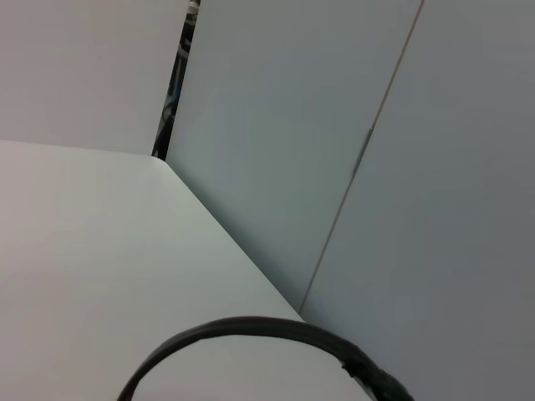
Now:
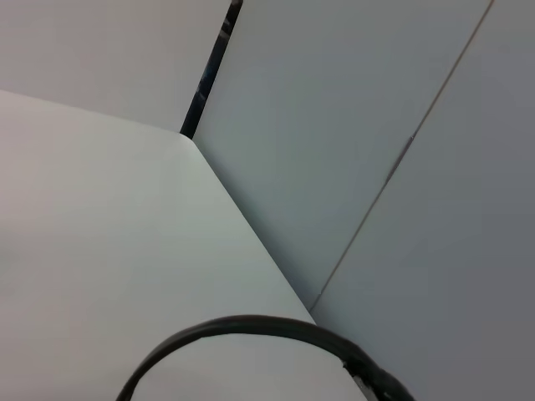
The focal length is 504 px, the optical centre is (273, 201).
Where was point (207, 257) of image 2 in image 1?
[190, 272]
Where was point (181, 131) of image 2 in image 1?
[153, 154]
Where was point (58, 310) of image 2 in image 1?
[43, 342]
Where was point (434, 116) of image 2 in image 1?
[389, 106]
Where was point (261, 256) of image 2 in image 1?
[243, 265]
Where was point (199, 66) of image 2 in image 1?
[162, 86]
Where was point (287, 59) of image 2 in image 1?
[245, 69]
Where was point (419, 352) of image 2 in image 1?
[404, 337]
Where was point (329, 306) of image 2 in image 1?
[315, 304]
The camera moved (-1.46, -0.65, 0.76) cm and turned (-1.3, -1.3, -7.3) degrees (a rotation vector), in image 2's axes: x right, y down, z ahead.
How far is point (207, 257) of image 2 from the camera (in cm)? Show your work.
In image 1: (190, 272)
Lens distortion: small
Without the rotation = (190, 272) rotated by (1.3, 1.3, 7.3) degrees = (194, 250)
Shift in x = 194 - 207 = -13 px
Pixels from centre = 194 - 273 = -79 px
Depth = (focal length * move right - pixels from centre * move ahead) / shift = (504 * (-1.46) - (-79) * 0.76) / (-13) = (-735.84 - (-60.04)) / (-13) = -675.8 / (-13) = 52.0 cm
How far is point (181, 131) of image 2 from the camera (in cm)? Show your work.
In image 1: (153, 154)
Lens distortion: small
Without the rotation = (153, 154) rotated by (1.3, 1.3, 7.3) degrees = (172, 129)
Shift in x = 172 - 181 = -9 px, too small to triangulate
Depth by eye: about 82.1 cm
